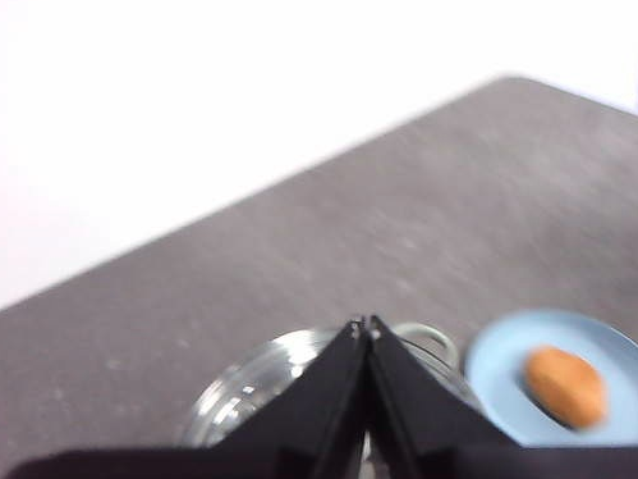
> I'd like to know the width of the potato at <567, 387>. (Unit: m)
It measures about 0.063m.
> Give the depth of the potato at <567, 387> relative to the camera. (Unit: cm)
The potato at <567, 387> sits about 55.5cm away.
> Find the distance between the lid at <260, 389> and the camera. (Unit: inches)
Maybe 19.0in.
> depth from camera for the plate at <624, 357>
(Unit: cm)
It's 61.8cm away.
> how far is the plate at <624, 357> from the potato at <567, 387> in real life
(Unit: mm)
I get 104mm.
